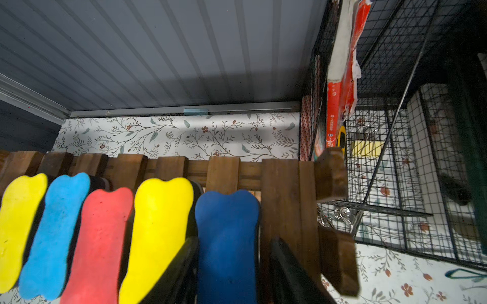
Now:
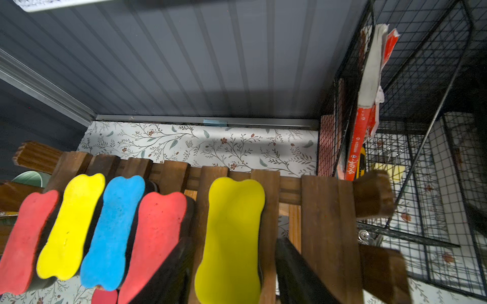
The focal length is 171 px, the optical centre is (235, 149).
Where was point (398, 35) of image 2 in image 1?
[370, 3]
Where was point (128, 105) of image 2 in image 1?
[102, 99]
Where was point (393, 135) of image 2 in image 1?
[373, 111]
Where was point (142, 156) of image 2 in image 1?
[121, 151]
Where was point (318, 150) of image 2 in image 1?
[300, 132]
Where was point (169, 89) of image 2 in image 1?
[141, 78]
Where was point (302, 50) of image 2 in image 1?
[274, 25]
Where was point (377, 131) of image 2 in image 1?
[357, 109]
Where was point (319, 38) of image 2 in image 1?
[290, 11]
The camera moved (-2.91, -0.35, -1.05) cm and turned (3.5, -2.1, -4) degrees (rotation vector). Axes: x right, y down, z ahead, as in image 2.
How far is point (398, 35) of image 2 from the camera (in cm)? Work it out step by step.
Match in image 1: (370, 3)
Lens distortion: small, but non-square pixels can throw off triangulation
Depth by eye: about 23.5 cm
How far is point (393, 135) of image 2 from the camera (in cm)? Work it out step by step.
Match in image 1: (373, 111)
Lens distortion: small
With the camera's turn undone = (373, 111) rotated by (-3.5, 2.1, 4) degrees = (384, 131)
Shift in x = 384 - 393 = -9 px, too small to triangulate
Depth by eye: about 38.7 cm
